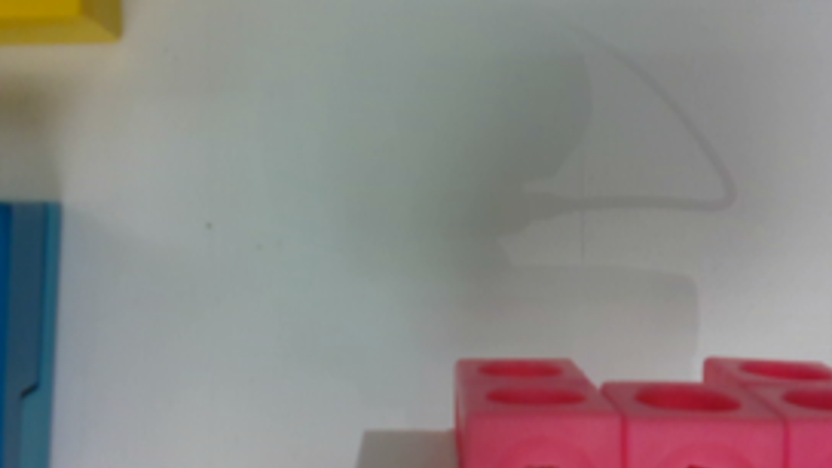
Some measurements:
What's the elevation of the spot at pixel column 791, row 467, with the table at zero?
It's 98 mm up.
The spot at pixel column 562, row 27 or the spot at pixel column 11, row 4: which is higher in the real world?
The spot at pixel column 11, row 4 is higher.
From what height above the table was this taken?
The camera is at 196 mm.
